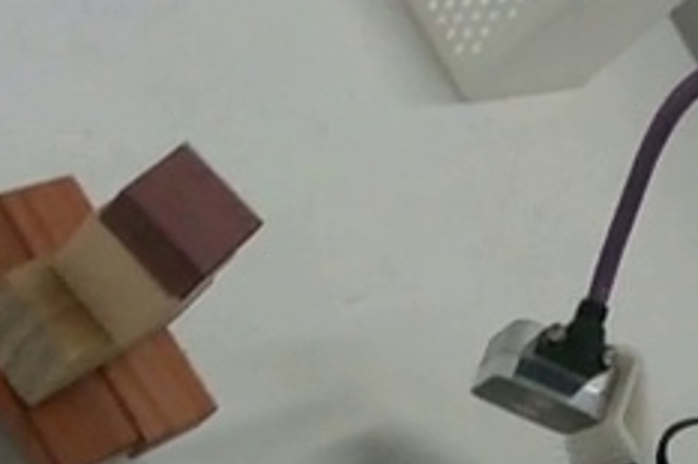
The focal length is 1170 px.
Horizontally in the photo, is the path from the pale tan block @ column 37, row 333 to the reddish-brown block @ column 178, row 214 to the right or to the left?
right
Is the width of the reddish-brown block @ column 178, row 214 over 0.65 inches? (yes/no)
yes
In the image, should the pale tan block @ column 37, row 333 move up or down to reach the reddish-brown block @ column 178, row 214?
up
